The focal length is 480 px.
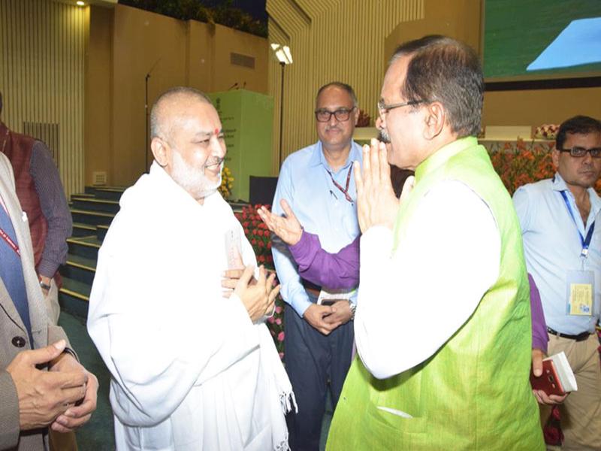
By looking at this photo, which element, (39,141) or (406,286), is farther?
(39,141)

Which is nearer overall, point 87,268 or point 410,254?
point 410,254

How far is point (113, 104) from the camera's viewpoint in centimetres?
1100

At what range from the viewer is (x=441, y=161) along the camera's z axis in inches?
46.7

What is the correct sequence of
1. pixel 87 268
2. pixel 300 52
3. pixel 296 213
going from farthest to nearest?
1. pixel 300 52
2. pixel 87 268
3. pixel 296 213

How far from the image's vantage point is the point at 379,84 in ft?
34.0

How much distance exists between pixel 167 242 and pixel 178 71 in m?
11.7

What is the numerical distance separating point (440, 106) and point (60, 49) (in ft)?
36.6

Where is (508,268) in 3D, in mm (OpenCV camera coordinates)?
(479, 99, 1100)

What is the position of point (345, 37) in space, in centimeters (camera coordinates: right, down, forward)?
(103, -427, 1087)

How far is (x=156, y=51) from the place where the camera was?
1166 centimetres

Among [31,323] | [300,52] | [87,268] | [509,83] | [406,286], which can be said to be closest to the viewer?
[406,286]

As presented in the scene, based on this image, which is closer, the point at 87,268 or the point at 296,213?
the point at 296,213

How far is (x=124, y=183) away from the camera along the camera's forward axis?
452 inches

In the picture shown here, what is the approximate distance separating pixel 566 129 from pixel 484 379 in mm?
2103

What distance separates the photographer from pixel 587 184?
2.60 metres

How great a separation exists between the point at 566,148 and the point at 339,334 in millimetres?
1616

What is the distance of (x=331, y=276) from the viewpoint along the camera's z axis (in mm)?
2158

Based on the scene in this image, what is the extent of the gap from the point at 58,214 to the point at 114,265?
1.60 m

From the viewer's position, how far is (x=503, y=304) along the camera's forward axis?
109 centimetres

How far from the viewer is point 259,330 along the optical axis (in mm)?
1741

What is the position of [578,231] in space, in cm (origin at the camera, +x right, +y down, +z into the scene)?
(148, 3, 254)

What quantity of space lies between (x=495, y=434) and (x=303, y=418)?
54.7 inches
